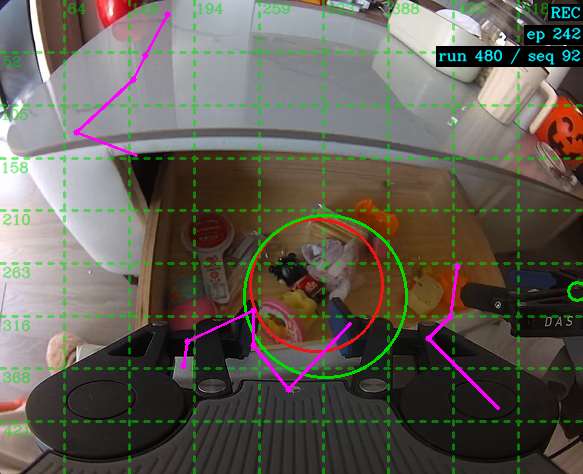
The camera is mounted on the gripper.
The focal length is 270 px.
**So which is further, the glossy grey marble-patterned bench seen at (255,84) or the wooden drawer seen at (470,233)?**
the wooden drawer

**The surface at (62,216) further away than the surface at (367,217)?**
no

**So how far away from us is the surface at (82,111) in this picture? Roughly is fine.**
159mm

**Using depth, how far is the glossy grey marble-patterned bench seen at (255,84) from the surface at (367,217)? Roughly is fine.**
208mm

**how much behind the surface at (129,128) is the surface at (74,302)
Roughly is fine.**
276mm

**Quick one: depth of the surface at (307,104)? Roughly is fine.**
202mm

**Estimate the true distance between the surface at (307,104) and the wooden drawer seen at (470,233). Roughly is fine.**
296mm

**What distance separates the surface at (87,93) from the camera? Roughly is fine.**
172mm

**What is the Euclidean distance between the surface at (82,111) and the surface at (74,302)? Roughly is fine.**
460mm

